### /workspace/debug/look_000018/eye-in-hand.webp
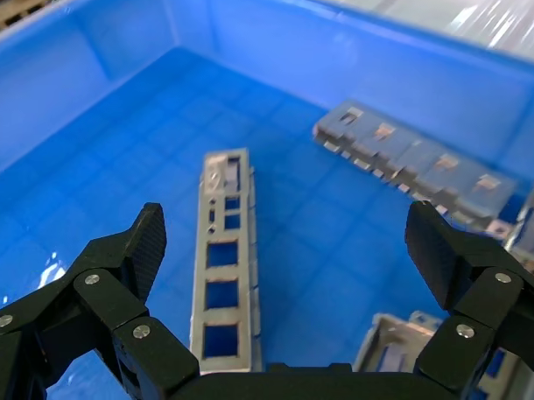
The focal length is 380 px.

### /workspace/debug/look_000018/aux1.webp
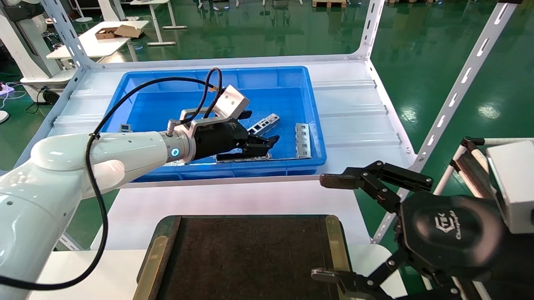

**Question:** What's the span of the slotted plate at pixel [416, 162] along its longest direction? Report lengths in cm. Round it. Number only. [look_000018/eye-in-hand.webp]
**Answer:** 12

